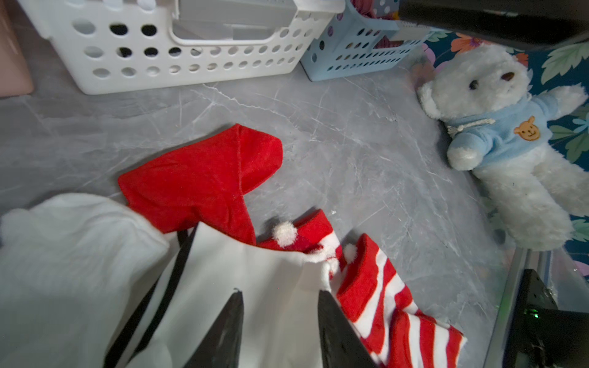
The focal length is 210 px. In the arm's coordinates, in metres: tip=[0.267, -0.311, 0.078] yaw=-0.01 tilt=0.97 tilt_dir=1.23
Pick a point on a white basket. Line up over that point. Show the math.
White basket: pixel (74, 23)
Spot straight below the gripper: (253, 297)
Gap right in the image ≈ -0.115 m
Gap up in the image ≈ 0.118 m
Image right, in the arm's axes = (cos(yaw), sin(yaw)) = (cos(-0.01), sin(-0.01)) = (1.000, -0.010)
Image up, in the arm's axes = (-sin(yaw), cos(yaw)) = (0.010, 1.000)
Move = gap right · image right + gap up · image up = -0.115 · (1.000, -0.010) + 0.118 · (0.010, 1.000) = (-0.114, 0.119) m
Target = tip + move = (0.267, -0.311) + (-0.114, 0.119) = (0.153, -0.192) m
Distance to move = √((-0.114)² + 0.119²) = 0.165 m
Lined up before moving (within 0.02 m)? 0.165 ≥ 0.02, so no
